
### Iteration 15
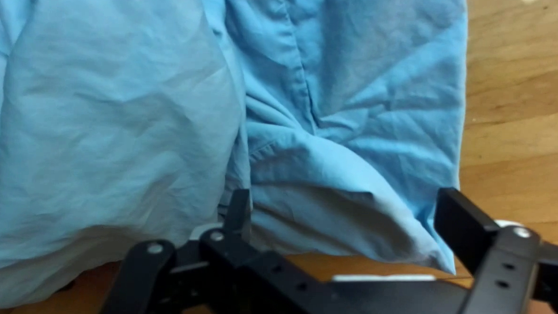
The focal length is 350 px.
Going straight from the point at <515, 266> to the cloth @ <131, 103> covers 16.2 centimeters.
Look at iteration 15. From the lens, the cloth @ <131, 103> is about 16.6 centimeters away.

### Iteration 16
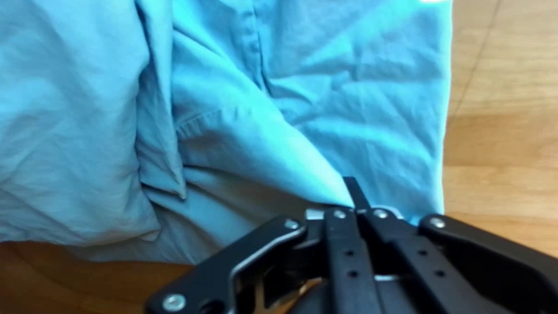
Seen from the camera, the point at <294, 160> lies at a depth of 13.6 centimeters.
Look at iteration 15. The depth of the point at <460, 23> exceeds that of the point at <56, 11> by 3.6 centimeters.
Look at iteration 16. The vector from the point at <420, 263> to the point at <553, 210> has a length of 14.3 centimeters.
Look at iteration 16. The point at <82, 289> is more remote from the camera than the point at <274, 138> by 22.8 centimeters.
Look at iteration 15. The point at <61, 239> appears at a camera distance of 18.7 centimeters.
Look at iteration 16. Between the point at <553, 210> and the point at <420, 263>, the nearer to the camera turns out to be the point at <420, 263>.
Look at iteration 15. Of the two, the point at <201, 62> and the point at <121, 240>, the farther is the point at <121, 240>.
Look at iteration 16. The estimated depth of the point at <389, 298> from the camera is 8.9 centimeters.
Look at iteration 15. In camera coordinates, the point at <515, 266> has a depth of 9.1 centimeters.
